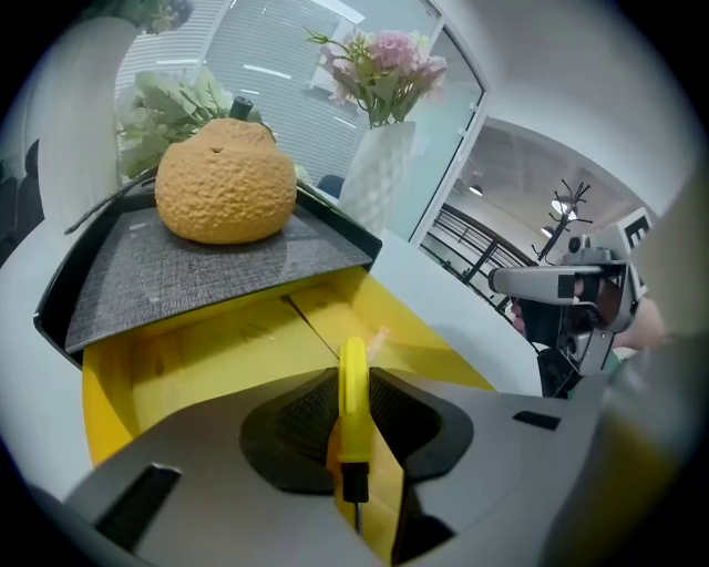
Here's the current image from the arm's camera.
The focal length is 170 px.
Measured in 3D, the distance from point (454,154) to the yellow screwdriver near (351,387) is 2107 mm.
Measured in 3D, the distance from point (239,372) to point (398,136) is 254 mm.
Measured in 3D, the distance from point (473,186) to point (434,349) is 5378 mm.
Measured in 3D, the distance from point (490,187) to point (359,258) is 5330 mm.
